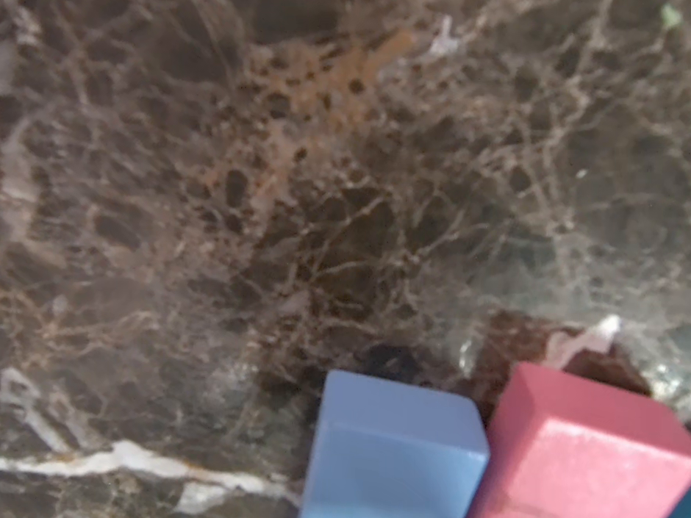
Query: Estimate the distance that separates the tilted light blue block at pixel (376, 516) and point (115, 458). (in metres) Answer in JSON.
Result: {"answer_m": 0.058}
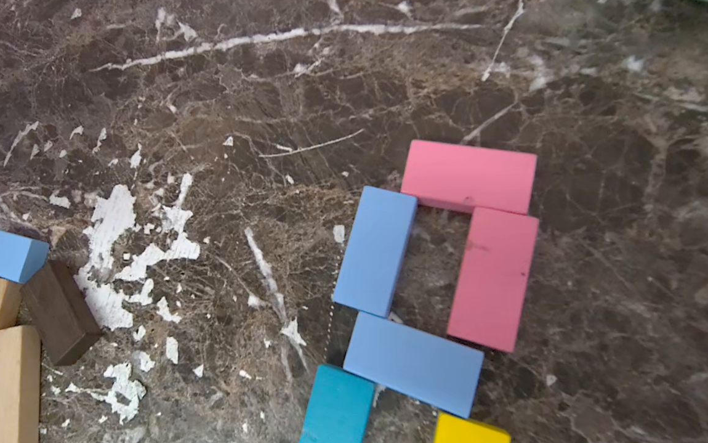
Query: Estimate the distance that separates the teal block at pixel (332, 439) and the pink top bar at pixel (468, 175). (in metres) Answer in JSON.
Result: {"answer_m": 0.139}
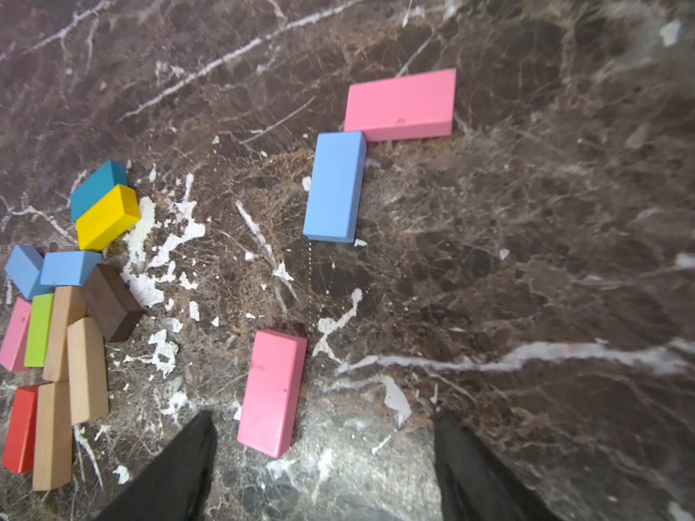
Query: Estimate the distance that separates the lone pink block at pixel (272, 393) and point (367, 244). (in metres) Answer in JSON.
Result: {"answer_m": 0.098}
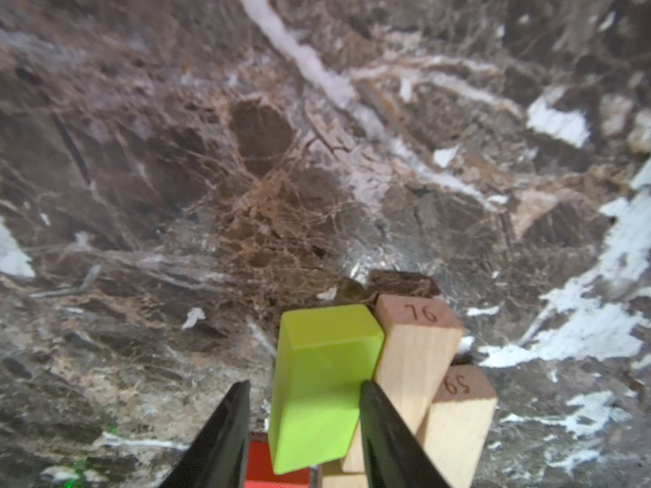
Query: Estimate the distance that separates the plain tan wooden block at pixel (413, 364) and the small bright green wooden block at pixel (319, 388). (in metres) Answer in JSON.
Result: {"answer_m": 0.032}
